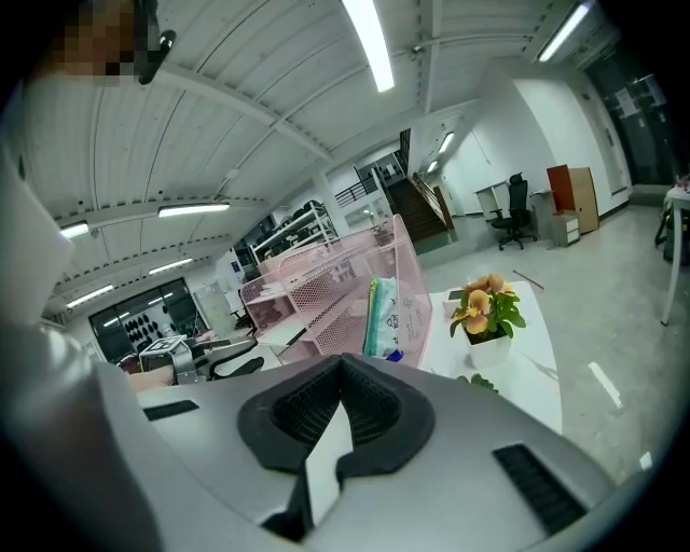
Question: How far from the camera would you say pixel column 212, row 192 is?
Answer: about 2.29 m

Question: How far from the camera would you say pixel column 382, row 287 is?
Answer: about 0.29 m

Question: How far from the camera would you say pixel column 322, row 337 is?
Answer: about 0.24 m

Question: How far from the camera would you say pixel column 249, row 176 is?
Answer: about 2.47 m

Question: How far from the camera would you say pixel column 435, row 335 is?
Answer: about 0.34 m

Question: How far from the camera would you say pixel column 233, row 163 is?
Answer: about 1.94 m

